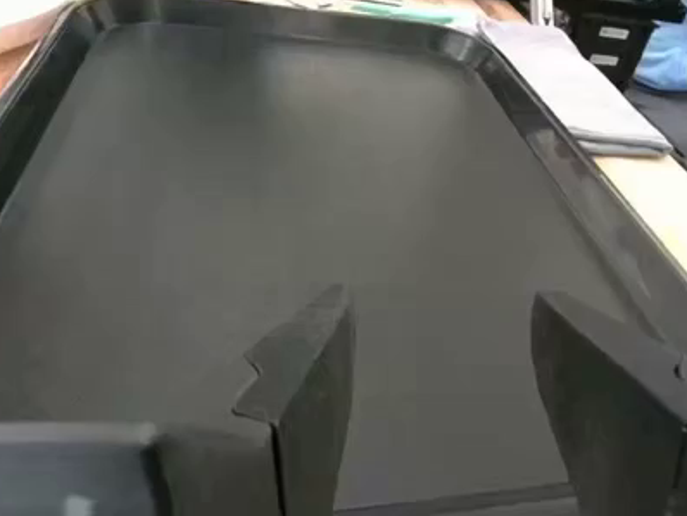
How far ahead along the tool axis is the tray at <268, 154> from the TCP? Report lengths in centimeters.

19.5 cm in the pointing direction.

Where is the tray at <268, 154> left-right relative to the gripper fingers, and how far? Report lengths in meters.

Estimate: 0.078 m to the left.

